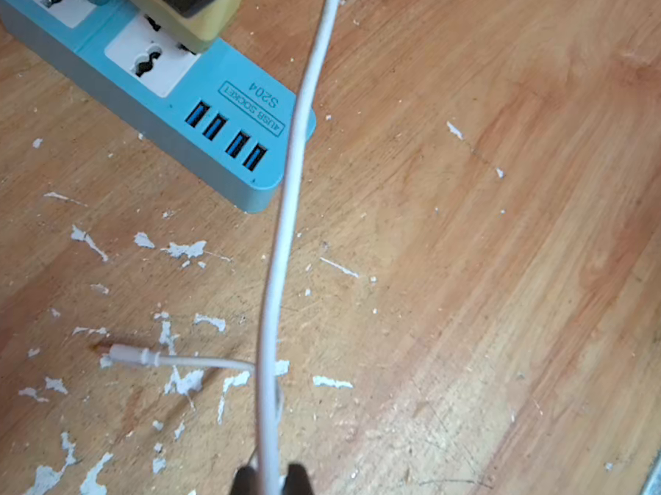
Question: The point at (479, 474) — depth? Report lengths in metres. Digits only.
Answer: 0.252

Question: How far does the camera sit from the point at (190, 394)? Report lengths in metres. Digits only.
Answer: 0.216

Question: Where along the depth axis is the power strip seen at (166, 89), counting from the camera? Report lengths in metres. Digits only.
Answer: 0.209

